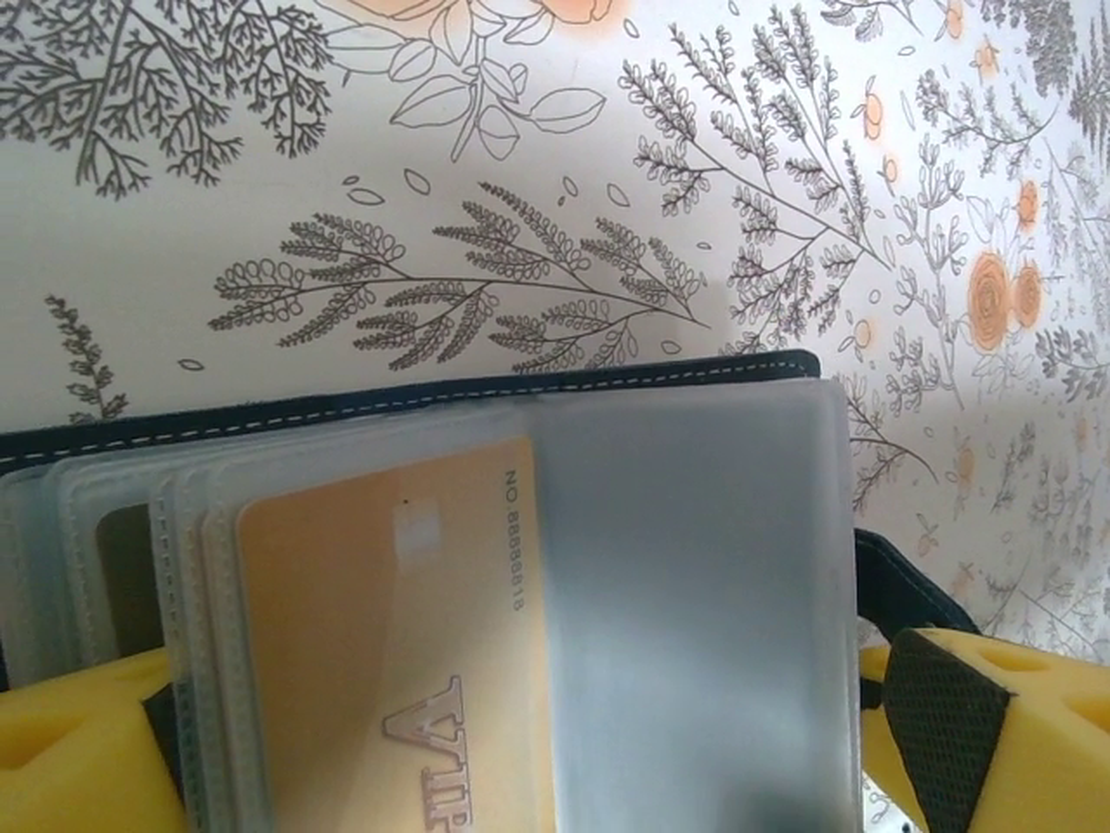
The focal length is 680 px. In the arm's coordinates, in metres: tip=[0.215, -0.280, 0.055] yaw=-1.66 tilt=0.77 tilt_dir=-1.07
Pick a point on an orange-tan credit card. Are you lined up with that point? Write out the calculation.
Orange-tan credit card: pixel (384, 627)
Where the gripper would land if it went straight down: (477, 616)
Error right in the picture ≈ -0.018 m
Error up in the picture ≈ 0.003 m
Picture right, in the arm's axes = (cos(yaw), sin(yaw)) = (cos(-1.66), sin(-1.66)) = (-0.089, -0.996)
Picture up, in the arm's axes = (-sin(yaw), cos(yaw)) = (0.996, -0.089)
Move = error right · picture right + error up · picture up = -0.018 · (-0.089, -0.996) + 0.003 · (0.996, -0.089) = (0.005, 0.018) m
New position = tip + move = (0.215, -0.280) + (0.005, 0.018) = (0.220, -0.262) m
Distance to move = √(0.005² + 0.018²) = 0.019 m
Lined up (within 0.02 m)? 0.019 < 0.02, so yes
